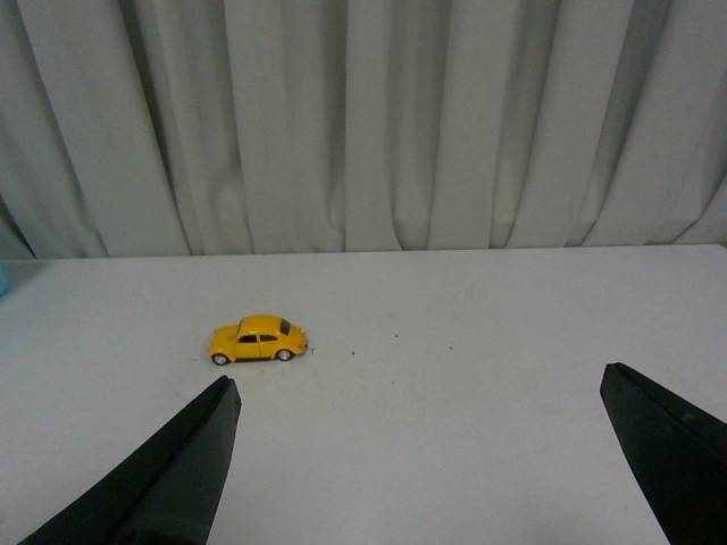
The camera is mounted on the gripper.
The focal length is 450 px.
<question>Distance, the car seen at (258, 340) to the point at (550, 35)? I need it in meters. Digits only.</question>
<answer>0.476</answer>
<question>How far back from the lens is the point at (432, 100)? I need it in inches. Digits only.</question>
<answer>21.9</answer>
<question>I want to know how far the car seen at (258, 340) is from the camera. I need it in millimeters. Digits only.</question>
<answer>459</answer>
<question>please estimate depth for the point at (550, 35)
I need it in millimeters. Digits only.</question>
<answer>519</answer>
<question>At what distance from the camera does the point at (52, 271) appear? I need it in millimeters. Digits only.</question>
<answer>678</answer>
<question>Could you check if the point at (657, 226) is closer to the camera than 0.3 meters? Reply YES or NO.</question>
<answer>NO.</answer>
